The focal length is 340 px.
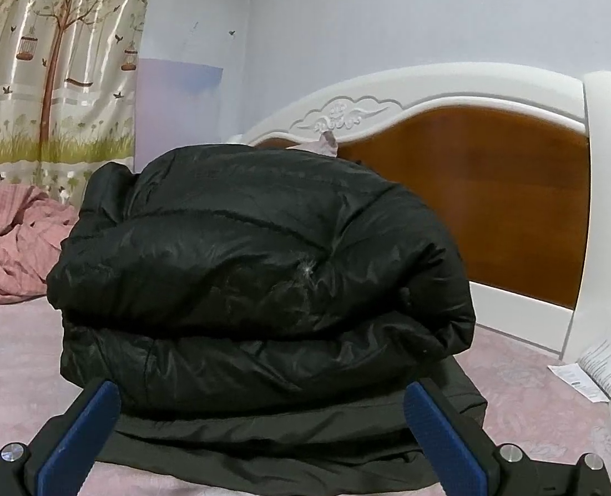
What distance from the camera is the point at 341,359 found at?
15.3cm

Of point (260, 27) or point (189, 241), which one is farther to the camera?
point (260, 27)

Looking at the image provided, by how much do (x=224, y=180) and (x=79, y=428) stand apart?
0.16 metres

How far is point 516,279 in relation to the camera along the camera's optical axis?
0.51 m

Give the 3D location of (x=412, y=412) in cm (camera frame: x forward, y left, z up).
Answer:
(10.1, -3.8, -5.4)

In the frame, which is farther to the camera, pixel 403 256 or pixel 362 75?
pixel 362 75

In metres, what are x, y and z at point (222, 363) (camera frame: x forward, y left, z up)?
(0.159, 0.041, -0.057)

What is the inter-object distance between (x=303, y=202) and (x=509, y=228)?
48.4 cm

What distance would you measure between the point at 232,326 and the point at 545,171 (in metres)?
0.56

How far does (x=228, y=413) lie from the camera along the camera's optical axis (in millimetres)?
166

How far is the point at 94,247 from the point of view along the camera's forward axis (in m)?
0.16

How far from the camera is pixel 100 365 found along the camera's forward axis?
16.1 cm

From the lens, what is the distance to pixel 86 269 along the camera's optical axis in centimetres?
15.7

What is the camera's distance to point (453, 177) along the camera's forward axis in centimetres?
60.2

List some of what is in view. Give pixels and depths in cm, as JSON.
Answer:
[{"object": "black puffer jacket", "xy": [258, 284], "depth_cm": 16.0}]

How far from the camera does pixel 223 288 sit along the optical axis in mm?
159

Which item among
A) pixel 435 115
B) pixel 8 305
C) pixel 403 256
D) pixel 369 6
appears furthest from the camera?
pixel 369 6

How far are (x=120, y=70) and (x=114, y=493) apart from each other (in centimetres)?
145.4
